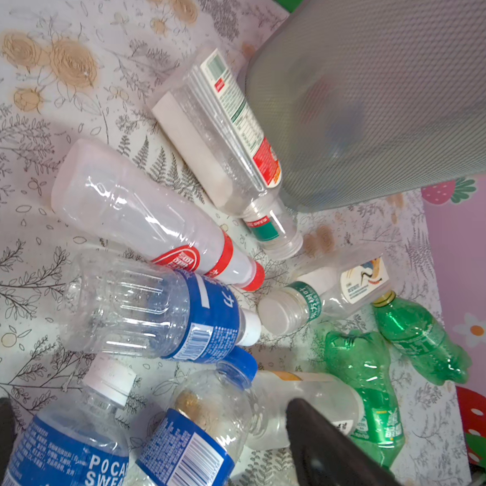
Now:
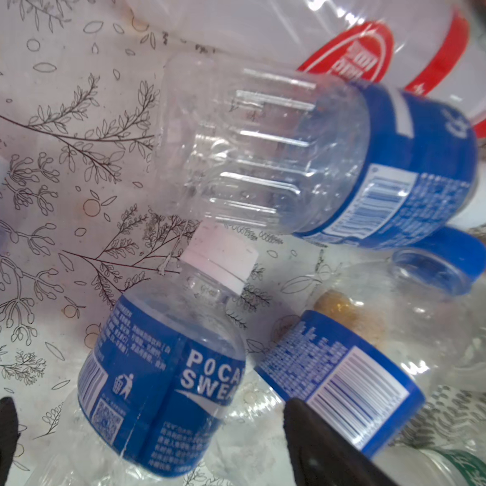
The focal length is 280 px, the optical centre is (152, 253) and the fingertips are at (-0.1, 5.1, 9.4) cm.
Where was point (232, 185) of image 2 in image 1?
[120, 334]
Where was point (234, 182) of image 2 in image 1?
[120, 333]
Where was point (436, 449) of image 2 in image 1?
out of view
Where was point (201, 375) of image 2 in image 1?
[99, 474]
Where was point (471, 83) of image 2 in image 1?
[240, 266]
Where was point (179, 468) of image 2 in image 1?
out of view
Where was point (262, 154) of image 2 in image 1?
[137, 317]
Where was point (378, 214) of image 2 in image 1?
[198, 347]
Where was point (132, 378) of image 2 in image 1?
out of view
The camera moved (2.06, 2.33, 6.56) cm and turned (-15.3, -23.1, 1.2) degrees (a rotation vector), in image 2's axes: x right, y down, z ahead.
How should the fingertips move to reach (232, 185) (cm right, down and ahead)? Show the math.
Match in image 1: (120, 334)
Lens distortion: small, but non-square pixels can throw off triangulation
Depth by eye ~ 10.6 cm
Right of the camera ~ 3.0 cm
Down from the camera ~ -2.4 cm
From the fingertips = (right, down, depth) - fingertips = (3.0, -2.4, 10.6) - (-0.1, 5.1, 9.4) = (3.1, -7.5, 1.2) cm
Between the fingers? no
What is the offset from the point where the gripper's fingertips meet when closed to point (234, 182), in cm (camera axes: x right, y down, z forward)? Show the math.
Match in image 1: (120, 333)
Lens distortion: small, but non-square pixels can throw off triangulation
Depth by eye ~ 10.5 cm
Right of the camera ~ 3.0 cm
Down from the camera ~ -2.5 cm
From the fingertips = (right, down, depth) - fingertips = (3.0, -2.5, 10.5) - (-0.1, 5.1, 9.4) = (3.1, -7.6, 1.1) cm
Between the fingers? no
